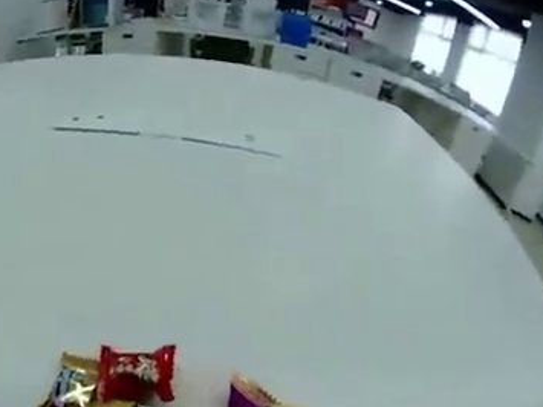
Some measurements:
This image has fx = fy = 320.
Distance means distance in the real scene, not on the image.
(1) Checking: how far is the spot at pixel (248, 9) from the spot at pixel (184, 377)? No need to be exact.
Solution: 2.37 m
(2) Checking: how far is the spot at pixel (306, 42) from the spot at pixel (17, 277)? No need to be exact.
Solution: 2.34 m
(3) Checking: how far is the spot at pixel (20, 303) from the spot at pixel (219, 277)? No need to be exact.
Solution: 0.13 m
(4) How much extra distance from the camera does the spot at pixel (477, 210) have compared with the spot at pixel (184, 377)? No need to be exact.
Solution: 0.31 m
(5) Which object has the greater depth, the spot at pixel (306, 42) or the spot at pixel (20, 303)?
Solution: the spot at pixel (306, 42)
(6) Compute the depth difference, the spot at pixel (248, 9) minus the spot at pixel (17, 277). No need to be exact.
Solution: 1.84 m
(7) Tell me the distance from the viewpoint to the spot at pixel (219, 277). No need to be exact.
Solution: 0.21 m
